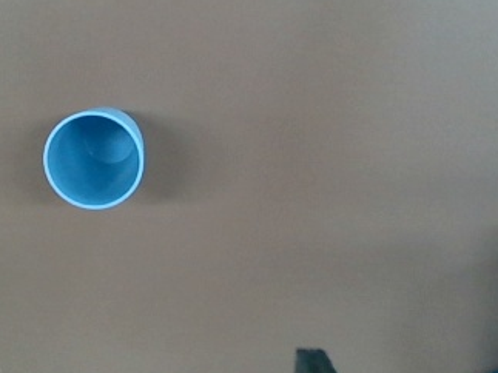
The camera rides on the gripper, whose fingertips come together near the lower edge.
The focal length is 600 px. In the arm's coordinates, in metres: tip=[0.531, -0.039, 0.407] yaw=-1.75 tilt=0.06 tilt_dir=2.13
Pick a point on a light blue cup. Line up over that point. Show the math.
Light blue cup: pixel (93, 151)
Going straight down, the gripper lands at: (167, 140)
Gap right in the image ~ -0.071 m
Gap up in the image ~ -0.010 m
Image right, in the arm's axes = (cos(yaw), sin(yaw)) = (cos(-1.75), sin(-1.75)) = (-0.178, -0.984)
Image up, in the arm's axes = (-sin(yaw), cos(yaw)) = (0.984, -0.178)
Move = gap right * image right + gap up * image up = -0.071 * (-0.178, -0.984) + (-0.010) * (0.984, -0.178) = (0.003, 0.072) m
New position = tip + move = (0.531, -0.039) + (0.003, 0.072) = (0.534, 0.033) m
Distance to move = sqrt(0.003**2 + 0.072**2) = 0.072 m
Lined up already (within 0.02 m)? 0.072 >= 0.02, so no
